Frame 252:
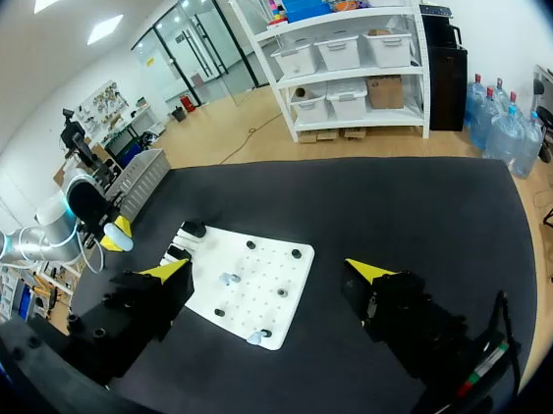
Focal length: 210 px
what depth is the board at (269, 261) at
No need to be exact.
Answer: roughly 31 cm
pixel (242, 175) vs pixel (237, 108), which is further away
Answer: pixel (237, 108)
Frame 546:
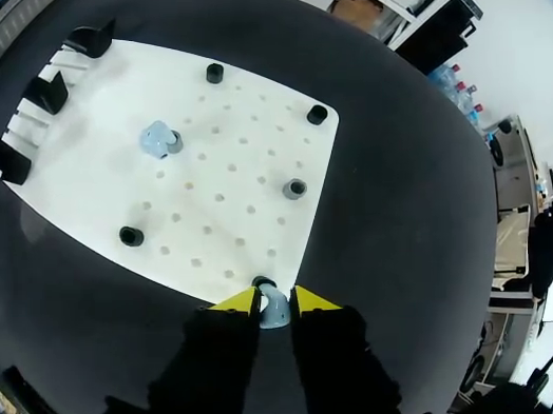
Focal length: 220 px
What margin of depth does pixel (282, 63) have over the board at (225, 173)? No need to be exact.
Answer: roughly 3 cm
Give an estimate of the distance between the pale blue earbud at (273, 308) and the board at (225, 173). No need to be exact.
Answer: roughly 8 cm
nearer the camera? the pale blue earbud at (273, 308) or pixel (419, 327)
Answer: the pale blue earbud at (273, 308)
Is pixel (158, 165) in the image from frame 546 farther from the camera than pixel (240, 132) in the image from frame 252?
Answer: no
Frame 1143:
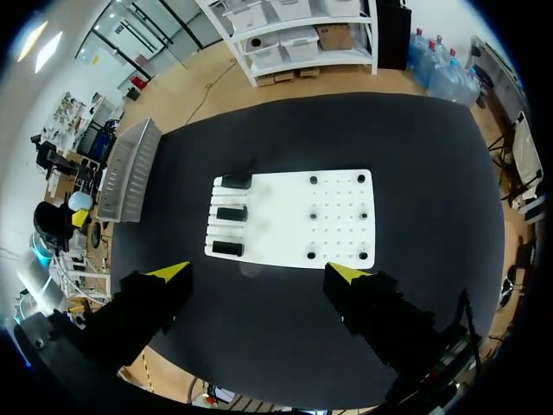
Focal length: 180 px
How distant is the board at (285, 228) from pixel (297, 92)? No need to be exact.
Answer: roughly 142 cm
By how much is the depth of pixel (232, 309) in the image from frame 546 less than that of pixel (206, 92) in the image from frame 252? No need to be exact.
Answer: 350 cm
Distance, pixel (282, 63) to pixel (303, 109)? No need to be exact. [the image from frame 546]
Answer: roughly 5 cm
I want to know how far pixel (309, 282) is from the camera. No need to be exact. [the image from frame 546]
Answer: roughly 14 cm
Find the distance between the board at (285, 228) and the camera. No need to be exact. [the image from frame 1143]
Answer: roughly 29 cm
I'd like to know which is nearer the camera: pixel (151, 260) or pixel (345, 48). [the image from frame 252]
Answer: pixel (151, 260)
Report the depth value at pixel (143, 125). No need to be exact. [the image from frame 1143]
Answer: roughly 47 cm
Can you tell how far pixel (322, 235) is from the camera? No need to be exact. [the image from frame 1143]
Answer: roughly 27 cm
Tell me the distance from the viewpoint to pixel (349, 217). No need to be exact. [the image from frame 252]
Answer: roughly 30 cm
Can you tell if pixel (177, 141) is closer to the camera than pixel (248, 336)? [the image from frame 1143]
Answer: no
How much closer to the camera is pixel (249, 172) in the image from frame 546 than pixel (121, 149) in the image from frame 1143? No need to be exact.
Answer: 40 cm
